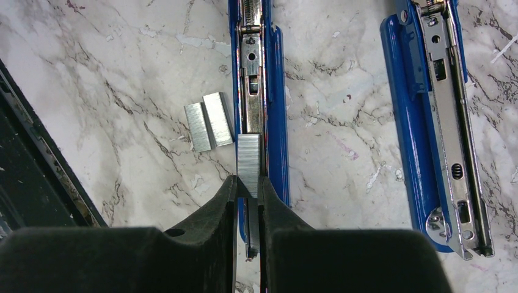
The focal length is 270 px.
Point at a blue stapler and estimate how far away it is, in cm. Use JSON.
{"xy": [421, 38], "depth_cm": 13.3}
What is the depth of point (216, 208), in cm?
9.5
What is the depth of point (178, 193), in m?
0.198
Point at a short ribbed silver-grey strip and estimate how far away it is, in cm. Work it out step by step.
Pixel: (214, 99)
Opposite edges: (212, 94), (224, 144)
Size in pixels = sqrt((224 - 212)^2 + (144 - 94)^2) = 51 px
Actual size ≈ 3.5 cm
Distance = focal length * actual size / size in pixels = 270 * 3.5 / 51 = 18.5 cm
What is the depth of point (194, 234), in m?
0.070
